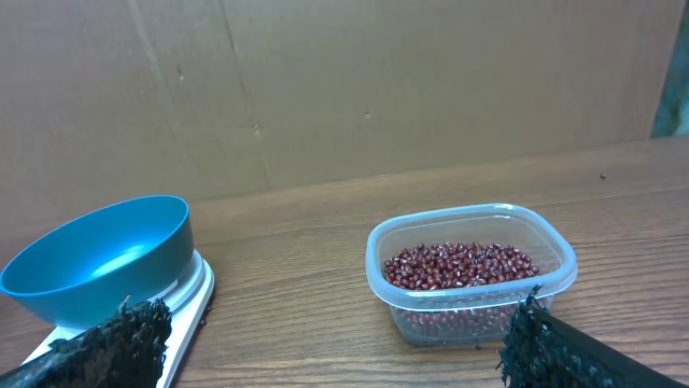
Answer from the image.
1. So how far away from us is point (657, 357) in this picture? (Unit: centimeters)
Roughly 25.4 centimeters
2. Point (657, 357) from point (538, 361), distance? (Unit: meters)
Roughly 0.265 meters
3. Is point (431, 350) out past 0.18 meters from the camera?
Yep
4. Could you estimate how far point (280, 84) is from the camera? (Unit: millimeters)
Roughly 563 millimeters
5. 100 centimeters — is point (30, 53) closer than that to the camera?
Yep
